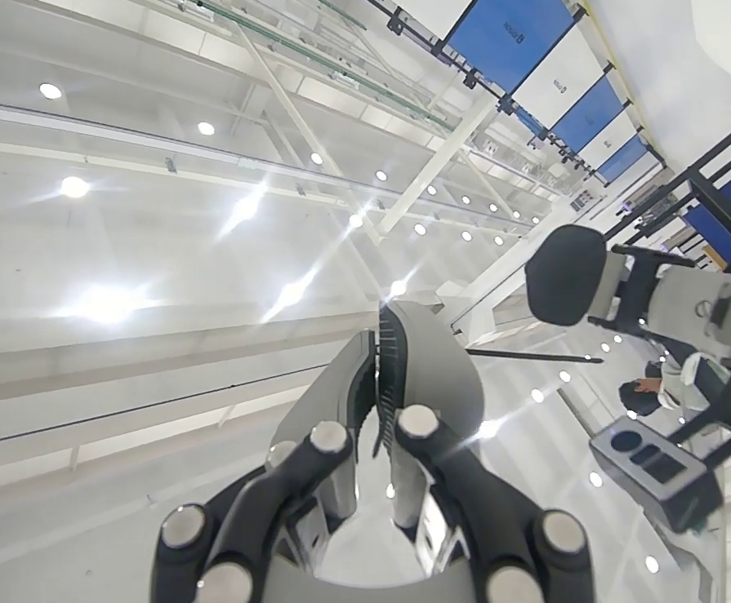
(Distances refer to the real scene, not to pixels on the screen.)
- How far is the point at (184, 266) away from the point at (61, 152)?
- around 1.88 m
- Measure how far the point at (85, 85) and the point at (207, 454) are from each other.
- around 5.19 m
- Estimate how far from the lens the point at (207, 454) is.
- around 5.40 m
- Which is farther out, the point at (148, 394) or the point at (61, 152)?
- the point at (148, 394)
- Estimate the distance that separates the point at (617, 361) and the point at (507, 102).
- around 5.10 m
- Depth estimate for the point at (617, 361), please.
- around 7.01 m
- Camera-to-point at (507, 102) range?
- around 4.68 m
